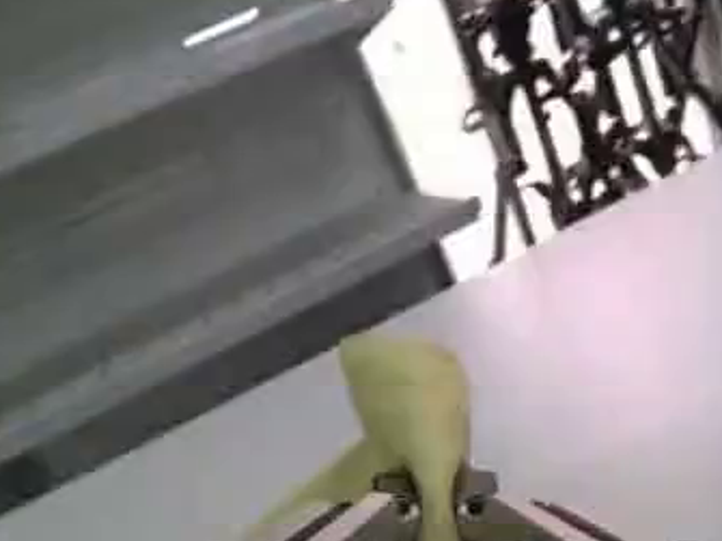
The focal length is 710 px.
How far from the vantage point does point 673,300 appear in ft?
1.405

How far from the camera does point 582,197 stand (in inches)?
52.05

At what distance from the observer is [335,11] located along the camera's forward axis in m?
1.071

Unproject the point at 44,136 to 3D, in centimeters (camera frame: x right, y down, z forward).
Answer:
(-42.8, -18.0, 98.9)

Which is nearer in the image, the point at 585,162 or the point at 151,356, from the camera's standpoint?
the point at 151,356

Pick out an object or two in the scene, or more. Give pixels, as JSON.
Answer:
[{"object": "green cloth", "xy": [399, 389]}]

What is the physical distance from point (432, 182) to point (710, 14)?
2.596ft

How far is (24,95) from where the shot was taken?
4.343ft

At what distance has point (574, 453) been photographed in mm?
326

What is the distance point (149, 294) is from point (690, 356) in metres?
1.174

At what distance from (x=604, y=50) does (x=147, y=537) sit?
122.6 centimetres

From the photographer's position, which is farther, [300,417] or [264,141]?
[264,141]

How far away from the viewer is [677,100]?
63.65 inches

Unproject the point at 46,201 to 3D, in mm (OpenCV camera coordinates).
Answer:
(-569, -124, 1319)

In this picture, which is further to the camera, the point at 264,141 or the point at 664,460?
the point at 264,141

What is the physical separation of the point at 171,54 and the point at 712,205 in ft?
3.651

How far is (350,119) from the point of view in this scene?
1.465m

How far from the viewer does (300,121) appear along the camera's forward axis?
1436 millimetres
